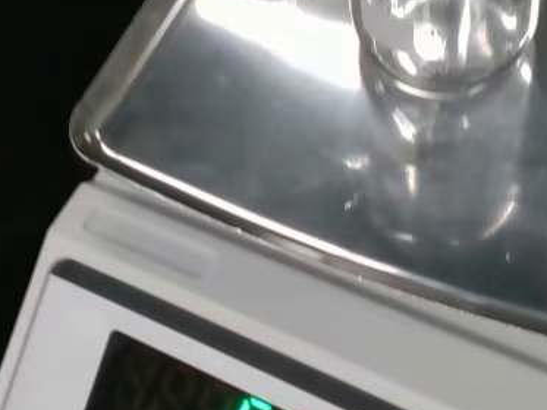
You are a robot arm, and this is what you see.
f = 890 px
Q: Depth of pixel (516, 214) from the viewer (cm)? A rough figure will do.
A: About 22 centimetres.
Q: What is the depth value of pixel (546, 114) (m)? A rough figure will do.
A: Roughly 0.23 metres.
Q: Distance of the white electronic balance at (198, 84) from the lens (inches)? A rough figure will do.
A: Close to 10 inches.
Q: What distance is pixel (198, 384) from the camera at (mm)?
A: That's 237 millimetres.
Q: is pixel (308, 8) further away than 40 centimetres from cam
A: no
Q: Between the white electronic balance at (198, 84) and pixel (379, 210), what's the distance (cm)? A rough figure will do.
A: It's about 6 centimetres.
